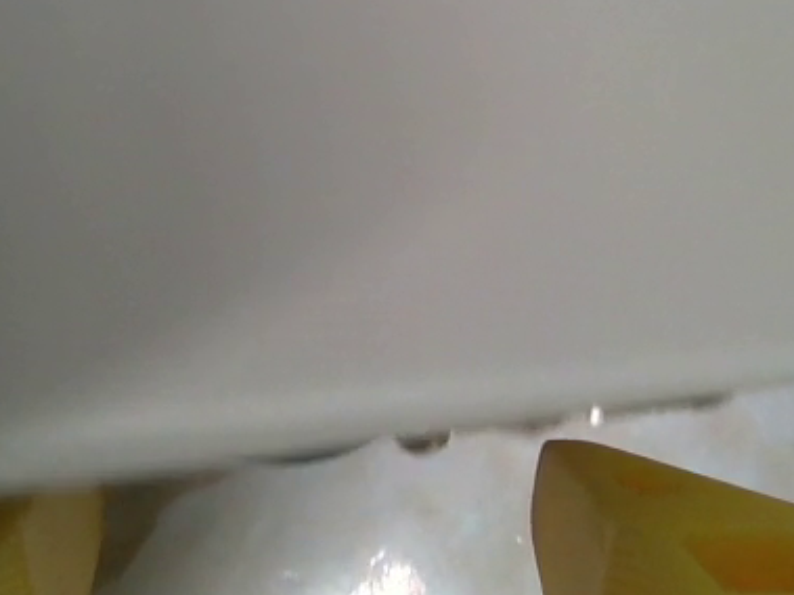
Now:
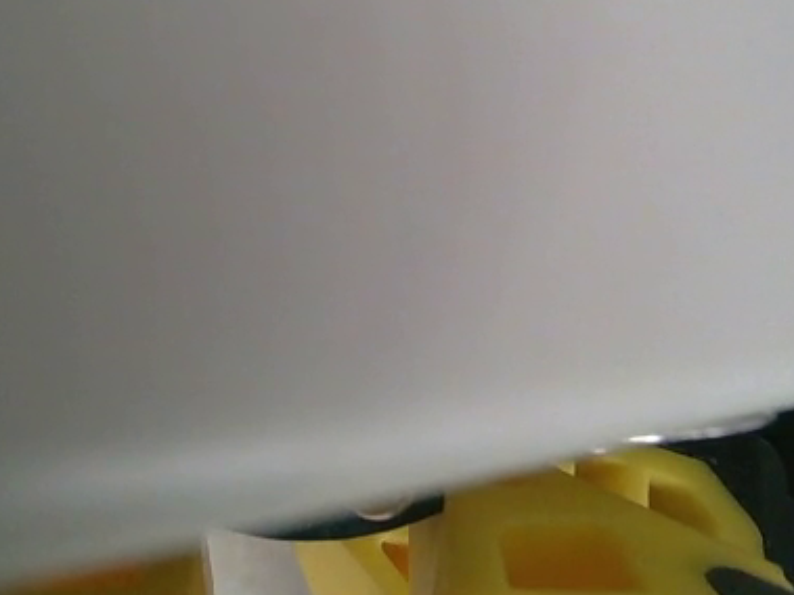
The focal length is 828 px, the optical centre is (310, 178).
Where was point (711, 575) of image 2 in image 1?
on the gripper
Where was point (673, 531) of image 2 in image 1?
on the gripper
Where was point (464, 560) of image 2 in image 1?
on the gripper
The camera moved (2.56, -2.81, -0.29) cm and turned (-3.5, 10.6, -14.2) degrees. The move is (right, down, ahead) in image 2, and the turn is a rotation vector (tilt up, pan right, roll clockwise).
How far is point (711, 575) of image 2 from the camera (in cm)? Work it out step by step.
In image 1: it moves with the camera, so can't triangulate
Estimated depth: about 6.3 cm
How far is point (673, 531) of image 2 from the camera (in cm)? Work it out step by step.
In image 1: it moves with the camera, so can't triangulate
Estimated depth: about 7.0 cm
